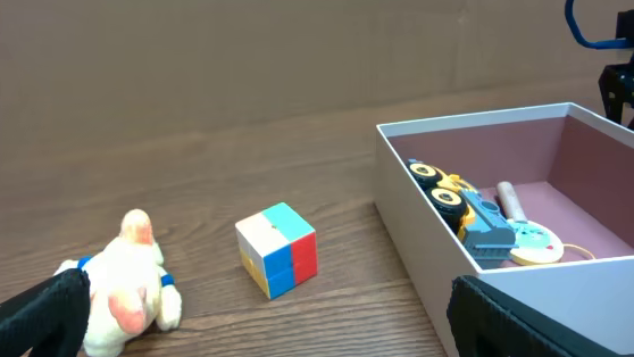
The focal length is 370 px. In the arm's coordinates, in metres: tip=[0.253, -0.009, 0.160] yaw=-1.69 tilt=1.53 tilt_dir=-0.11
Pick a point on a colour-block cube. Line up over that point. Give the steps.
Colour-block cube: pixel (276, 235)
Where the gripper would land: below the picture
Offset right in the picture ≈ -0.008 m
Offset up in the picture ≈ 0.158 m
Picture right, in the arm's axes = (cos(yaw), sin(yaw)) = (cos(-1.69), sin(-1.69)) = (-0.119, -0.993)
Picture up, in the arm's axes = (-sin(yaw), cos(yaw)) = (0.993, -0.119)
Move = offset right × picture right + offset up × picture up = -0.008 × (-0.119, -0.993) + 0.158 × (0.993, -0.119) = (0.158, -0.011) m
Goal = tip + move = (0.253, -0.009) + (0.158, -0.011) = (0.411, -0.020) m
Distance to move = √(0.158² + (-0.011)²) = 0.158 m
Lined up before moving (within 0.02 m)? 0.158 ≥ 0.02, so no
